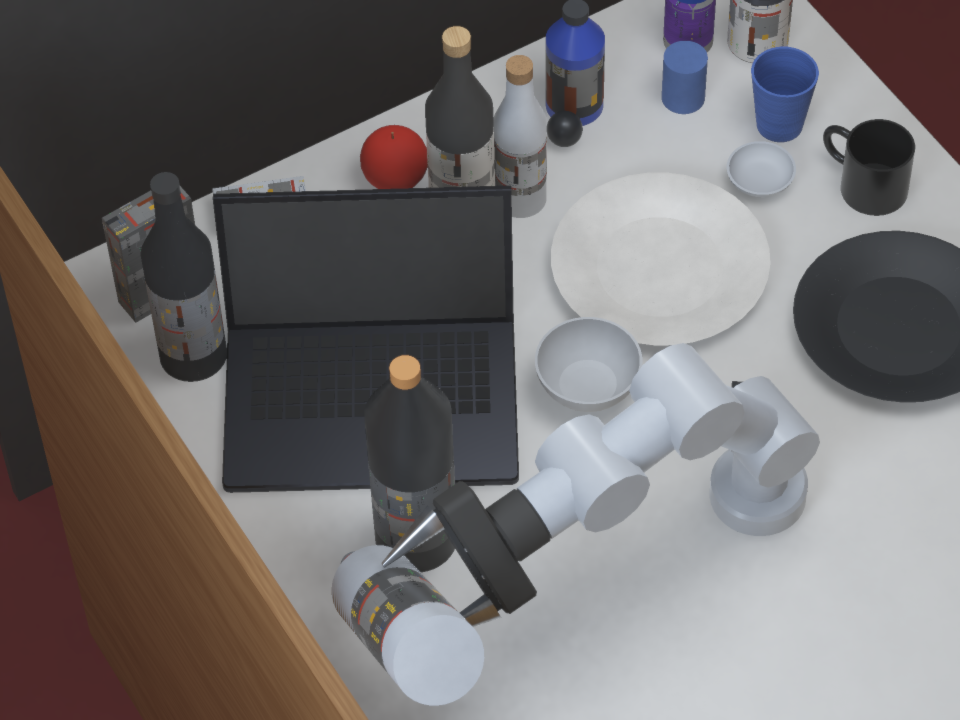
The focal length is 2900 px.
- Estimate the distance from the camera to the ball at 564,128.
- Looks like 3.38m.
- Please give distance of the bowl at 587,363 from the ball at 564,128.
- Close to 0.32m.
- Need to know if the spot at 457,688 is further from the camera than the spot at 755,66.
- No
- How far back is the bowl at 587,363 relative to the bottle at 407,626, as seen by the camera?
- Estimated 0.54m.
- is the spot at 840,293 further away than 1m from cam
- Yes
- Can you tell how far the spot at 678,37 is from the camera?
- Looks like 3.45m.
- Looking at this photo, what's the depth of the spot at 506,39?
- Its depth is about 3.92m.
